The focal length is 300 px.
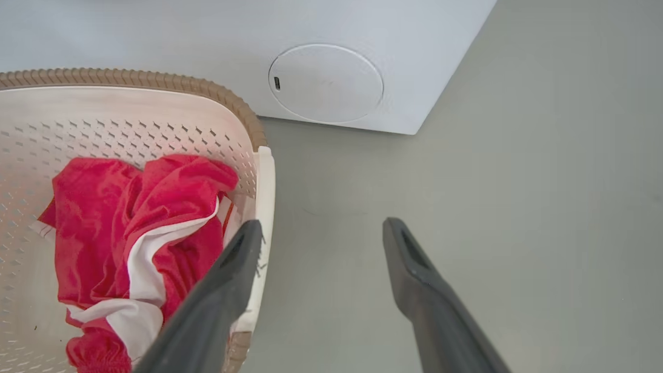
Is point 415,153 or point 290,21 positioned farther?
point 415,153

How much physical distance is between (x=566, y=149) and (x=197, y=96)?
0.408 metres

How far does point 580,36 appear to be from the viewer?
1.361ft

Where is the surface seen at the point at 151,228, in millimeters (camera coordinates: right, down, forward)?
(-129, 30, 207)

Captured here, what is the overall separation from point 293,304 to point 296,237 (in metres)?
0.065

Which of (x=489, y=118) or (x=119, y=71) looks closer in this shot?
(x=119, y=71)

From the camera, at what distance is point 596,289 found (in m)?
0.318

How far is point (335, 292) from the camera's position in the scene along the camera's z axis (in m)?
0.304

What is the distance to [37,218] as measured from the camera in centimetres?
28.7

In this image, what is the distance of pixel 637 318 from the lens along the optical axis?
0.311 m

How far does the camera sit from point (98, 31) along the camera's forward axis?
0.231 metres

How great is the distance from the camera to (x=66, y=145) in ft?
0.838

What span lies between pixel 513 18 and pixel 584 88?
5.28 inches

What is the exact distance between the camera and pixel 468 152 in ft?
1.168

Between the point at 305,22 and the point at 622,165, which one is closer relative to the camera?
the point at 305,22

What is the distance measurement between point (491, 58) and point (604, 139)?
0.168 m

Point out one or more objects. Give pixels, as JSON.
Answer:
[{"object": "handle", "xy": [265, 200]}]

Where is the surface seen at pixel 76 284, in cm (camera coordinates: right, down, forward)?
(-21.8, 8.4, 24.2)
